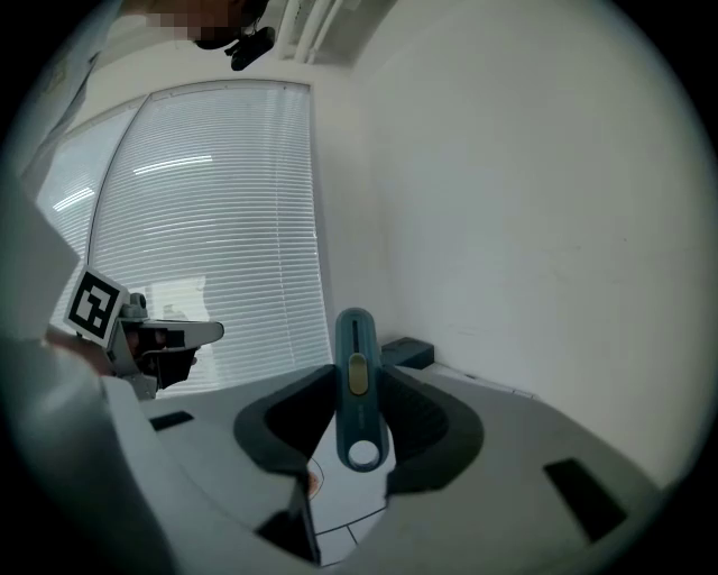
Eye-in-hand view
Query: Hey, which is nearer the camera, the point at column 213, row 326 or the point at column 226, row 354?
Result: The point at column 213, row 326
Query: Relative to the camera, is the point at column 407, row 156 farther off than the point at column 386, row 188? Write 1 for yes and 0 for no.
Result: 0
Query: Is the point at column 306, row 329 or the point at column 441, row 325 the nearer one?
Result: The point at column 441, row 325
Query: Please report the distance between the lens and the point at column 229, row 263.
Result: 52.6 centimetres
